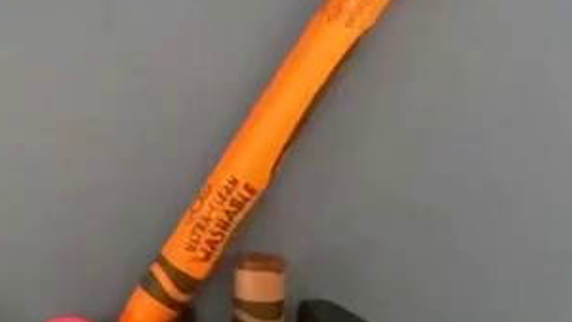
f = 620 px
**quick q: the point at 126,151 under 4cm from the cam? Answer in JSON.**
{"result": false}

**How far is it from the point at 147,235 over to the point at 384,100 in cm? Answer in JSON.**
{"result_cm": 4.3}

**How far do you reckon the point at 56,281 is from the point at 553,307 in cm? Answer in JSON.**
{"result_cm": 8.1}

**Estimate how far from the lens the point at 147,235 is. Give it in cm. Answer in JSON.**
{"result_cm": 9.7}

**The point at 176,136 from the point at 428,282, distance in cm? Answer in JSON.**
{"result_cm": 4.7}

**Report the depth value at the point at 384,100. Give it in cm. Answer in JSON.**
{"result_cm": 10.1}

